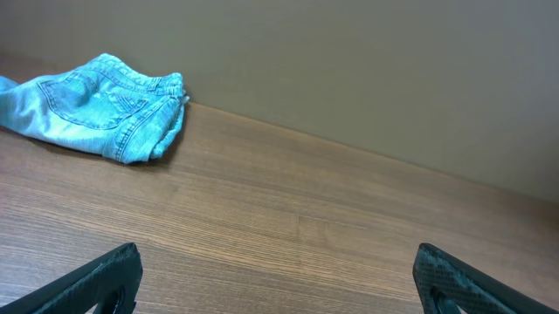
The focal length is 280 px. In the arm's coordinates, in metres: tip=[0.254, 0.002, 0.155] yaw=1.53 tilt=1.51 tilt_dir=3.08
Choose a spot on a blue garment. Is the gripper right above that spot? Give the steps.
Blue garment: at (100, 109)
Spot straight below the gripper: below the image
Gap right in the image ≈ -0.240 m
Gap up in the image ≈ 0.338 m
Image right, in the arm's axes = (cos(yaw), sin(yaw)) = (cos(1.53), sin(1.53)) = (0.041, 0.999)
Image up, in the arm's axes = (-sin(yaw), cos(yaw)) = (-0.999, 0.041)
Move = gap right × image right + gap up × image up = -0.240 × (0.041, 0.999) + 0.338 × (-0.999, 0.041) = (-0.348, -0.226) m
New position = tip + move = (0.254, 0.002) + (-0.348, -0.226) = (-0.094, -0.224) m
Length of the move = √((-0.348)² + (-0.226)²) = 0.415 m
Lined up (within 0.02 m)? 0.415 ≥ 0.02, so no
